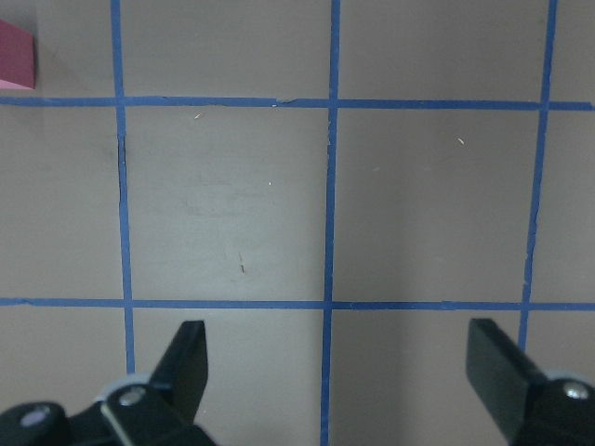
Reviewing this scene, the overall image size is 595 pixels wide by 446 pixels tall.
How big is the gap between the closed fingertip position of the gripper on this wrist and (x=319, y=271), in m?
0.359

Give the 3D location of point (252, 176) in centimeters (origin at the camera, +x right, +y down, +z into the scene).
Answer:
(-6.1, -5.2, 50.0)

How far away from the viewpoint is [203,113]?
1.607 feet

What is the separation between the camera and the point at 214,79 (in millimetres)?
484

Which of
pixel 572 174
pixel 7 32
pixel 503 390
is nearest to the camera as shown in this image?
pixel 503 390

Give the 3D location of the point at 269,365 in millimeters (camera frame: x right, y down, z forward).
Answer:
(-44, 177, 534)

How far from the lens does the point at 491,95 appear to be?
0.489 metres

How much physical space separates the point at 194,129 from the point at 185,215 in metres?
0.099

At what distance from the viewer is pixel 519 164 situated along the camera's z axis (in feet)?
1.642

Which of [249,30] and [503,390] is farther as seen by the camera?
[249,30]

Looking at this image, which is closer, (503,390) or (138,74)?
(503,390)

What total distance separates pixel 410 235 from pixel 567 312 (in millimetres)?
217

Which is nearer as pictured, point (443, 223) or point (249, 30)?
point (249, 30)

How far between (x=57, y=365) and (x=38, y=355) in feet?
0.084

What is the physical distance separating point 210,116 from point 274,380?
1.069 ft

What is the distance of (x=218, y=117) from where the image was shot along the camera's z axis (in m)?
0.490

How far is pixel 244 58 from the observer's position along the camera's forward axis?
1.579 feet

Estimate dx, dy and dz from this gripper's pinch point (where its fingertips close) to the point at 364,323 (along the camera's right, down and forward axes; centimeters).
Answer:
(6.1, 8.5, 36.8)

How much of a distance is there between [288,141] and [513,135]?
0.842 ft

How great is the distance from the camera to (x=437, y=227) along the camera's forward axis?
1.674 feet

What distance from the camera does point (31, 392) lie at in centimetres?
53.8

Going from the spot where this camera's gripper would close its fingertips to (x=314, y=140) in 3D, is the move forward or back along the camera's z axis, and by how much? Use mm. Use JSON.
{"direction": "forward", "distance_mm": 336}

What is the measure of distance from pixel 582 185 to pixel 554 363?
221mm

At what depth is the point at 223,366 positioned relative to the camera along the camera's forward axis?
0.534 metres

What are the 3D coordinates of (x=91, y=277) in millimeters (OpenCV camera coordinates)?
(-254, 67, 517)

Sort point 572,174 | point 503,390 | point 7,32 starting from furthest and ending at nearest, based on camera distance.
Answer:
point 572,174 → point 7,32 → point 503,390

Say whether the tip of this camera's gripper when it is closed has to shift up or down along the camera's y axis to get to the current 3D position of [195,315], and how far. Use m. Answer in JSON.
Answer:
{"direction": "down", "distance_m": 0.075}
